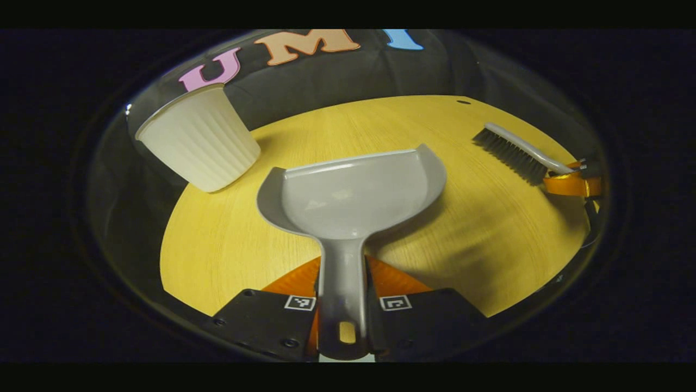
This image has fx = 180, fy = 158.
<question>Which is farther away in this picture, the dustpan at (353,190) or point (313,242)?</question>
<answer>the dustpan at (353,190)</answer>
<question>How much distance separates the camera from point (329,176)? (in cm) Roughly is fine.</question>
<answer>22 centimetres</answer>
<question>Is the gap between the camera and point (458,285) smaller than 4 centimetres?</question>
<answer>no</answer>
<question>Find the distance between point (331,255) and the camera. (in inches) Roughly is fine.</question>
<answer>5 inches</answer>
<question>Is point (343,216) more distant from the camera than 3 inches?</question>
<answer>yes</answer>
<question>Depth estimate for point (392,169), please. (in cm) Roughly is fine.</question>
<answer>20 centimetres</answer>
